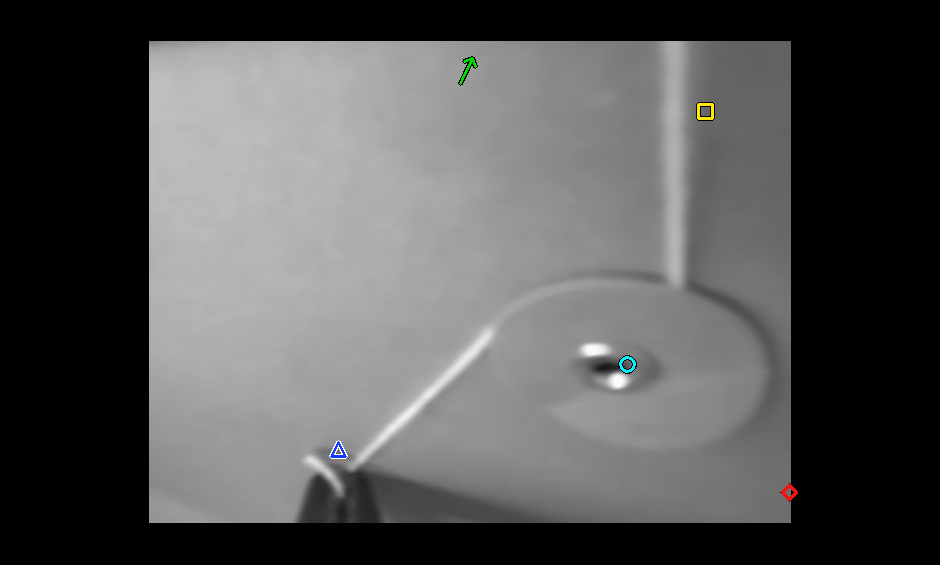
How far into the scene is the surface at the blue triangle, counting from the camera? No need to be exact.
Close to 9 centimetres.
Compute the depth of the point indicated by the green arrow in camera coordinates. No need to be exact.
It's roughly 4 centimetres from the lens.
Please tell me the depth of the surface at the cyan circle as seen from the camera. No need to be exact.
It's 6 centimetres away.
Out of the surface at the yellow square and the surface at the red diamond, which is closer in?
It's the surface at the yellow square.
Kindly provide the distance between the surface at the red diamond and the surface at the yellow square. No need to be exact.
Close to 5 centimetres.
